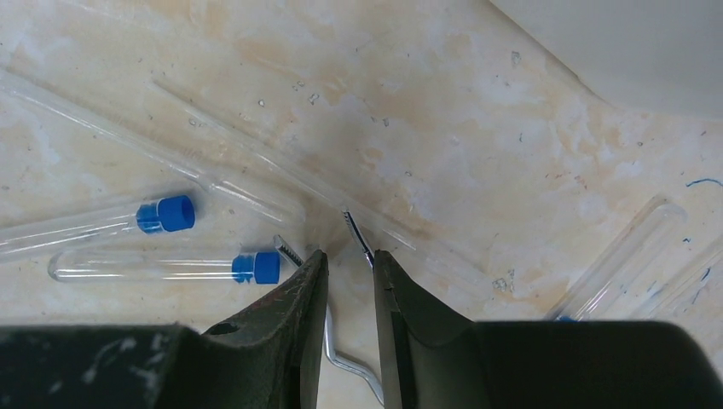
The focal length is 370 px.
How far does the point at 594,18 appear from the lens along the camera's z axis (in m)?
0.138

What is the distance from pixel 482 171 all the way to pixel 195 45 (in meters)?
0.117

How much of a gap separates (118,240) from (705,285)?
0.267 meters

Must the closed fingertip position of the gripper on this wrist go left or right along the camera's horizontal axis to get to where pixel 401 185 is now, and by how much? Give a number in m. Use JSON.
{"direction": "right", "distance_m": 0.020}

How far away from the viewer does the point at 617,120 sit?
0.493 ft

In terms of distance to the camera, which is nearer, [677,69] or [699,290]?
[677,69]

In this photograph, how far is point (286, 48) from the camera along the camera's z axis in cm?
13.0

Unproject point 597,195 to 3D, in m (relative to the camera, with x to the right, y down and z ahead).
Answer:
(0.102, -0.005, 0.159)

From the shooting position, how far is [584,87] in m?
0.145

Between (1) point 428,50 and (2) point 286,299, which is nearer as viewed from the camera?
(2) point 286,299

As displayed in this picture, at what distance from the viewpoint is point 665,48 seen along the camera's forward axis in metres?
0.144

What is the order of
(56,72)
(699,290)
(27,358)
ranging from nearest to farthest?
(27,358), (56,72), (699,290)

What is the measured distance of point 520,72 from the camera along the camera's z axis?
141mm

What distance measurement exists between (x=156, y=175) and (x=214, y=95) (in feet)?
0.122

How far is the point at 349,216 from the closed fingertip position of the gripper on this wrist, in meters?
0.017

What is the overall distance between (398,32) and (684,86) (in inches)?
4.74

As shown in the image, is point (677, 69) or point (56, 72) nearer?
point (56, 72)

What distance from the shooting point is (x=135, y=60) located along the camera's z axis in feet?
0.413

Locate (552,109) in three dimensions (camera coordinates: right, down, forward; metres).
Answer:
(0.076, -0.039, 0.146)

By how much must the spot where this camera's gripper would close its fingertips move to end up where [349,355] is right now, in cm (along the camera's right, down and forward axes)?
(-0.2, 4.8, 2.0)

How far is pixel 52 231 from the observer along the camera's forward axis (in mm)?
139

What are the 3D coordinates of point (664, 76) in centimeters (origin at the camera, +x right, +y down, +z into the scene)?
(12.2, -5.3, 14.7)

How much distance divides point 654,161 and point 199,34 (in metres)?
0.189

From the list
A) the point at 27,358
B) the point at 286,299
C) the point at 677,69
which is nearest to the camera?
the point at 27,358

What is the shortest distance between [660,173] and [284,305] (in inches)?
6.65

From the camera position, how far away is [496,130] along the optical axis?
14.6 centimetres

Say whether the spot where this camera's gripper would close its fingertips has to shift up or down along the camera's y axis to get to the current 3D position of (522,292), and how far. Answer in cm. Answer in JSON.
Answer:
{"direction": "down", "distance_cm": 1.9}
